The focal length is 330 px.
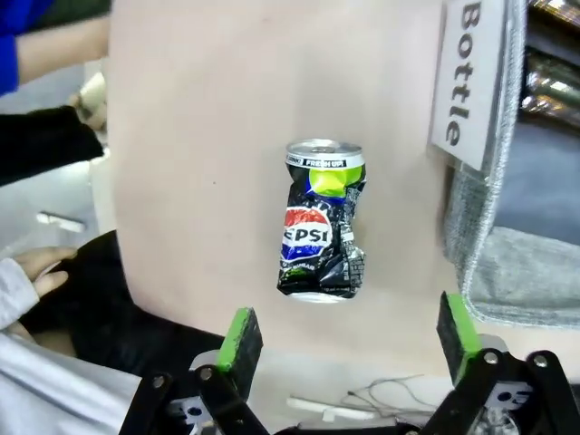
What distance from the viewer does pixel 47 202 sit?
161.4cm

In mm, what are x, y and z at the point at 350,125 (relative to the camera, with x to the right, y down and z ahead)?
(45, -74, 240)

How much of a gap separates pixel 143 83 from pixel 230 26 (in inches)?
3.95

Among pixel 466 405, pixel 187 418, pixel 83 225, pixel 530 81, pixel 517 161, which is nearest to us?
pixel 466 405

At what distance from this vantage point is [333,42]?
0.219m

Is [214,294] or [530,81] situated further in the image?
[214,294]

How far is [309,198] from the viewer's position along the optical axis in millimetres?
221

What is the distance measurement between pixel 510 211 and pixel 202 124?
0.876 feet

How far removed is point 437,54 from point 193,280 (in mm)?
310

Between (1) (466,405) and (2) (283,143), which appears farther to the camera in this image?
(2) (283,143)

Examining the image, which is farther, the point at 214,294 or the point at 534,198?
the point at 214,294

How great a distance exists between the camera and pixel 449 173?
23.4cm

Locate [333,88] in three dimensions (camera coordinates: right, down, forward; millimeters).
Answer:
(33, -101, 232)

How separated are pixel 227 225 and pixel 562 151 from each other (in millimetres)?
299

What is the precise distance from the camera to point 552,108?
0.152 meters

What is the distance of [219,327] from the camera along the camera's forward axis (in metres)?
0.352

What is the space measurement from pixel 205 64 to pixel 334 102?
4.47 inches

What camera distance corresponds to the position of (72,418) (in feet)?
0.715

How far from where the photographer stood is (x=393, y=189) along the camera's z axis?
25.0 centimetres

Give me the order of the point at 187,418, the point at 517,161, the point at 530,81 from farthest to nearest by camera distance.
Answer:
1. the point at 517,161
2. the point at 530,81
3. the point at 187,418

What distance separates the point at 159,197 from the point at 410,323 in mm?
274

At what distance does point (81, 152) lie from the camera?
1.132 meters

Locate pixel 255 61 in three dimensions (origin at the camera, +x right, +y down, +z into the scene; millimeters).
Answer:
(-28, -128, 238)
